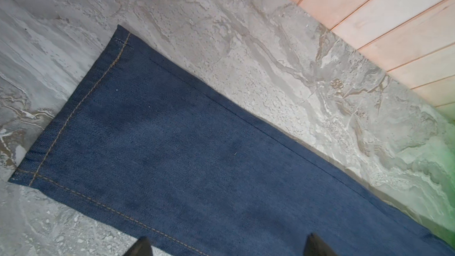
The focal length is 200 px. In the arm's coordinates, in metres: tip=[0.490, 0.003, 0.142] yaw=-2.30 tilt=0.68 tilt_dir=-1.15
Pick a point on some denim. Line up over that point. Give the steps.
Denim: pixel (149, 153)
Where the gripper would land: (187, 201)
Error right in the picture ≈ -0.040 m
Error up in the picture ≈ 0.048 m
Picture right, in the arm's axes = (cos(yaw), sin(yaw)) = (cos(-2.30), sin(-2.30)) = (-0.666, -0.746)
Picture up, in the arm's axes = (-sin(yaw), cos(yaw)) = (0.746, -0.666)
Move = error right · picture right + error up · picture up = -0.040 · (-0.666, -0.746) + 0.048 · (0.746, -0.666) = (0.062, -0.002) m
Goal = tip + move = (0.490, 0.003) + (0.062, -0.002) = (0.552, 0.001) m
Distance to move = √(0.062² + (-0.002)²) = 0.062 m
Lined up before the move (within 0.02 m)? 0.062 ≥ 0.02, so no
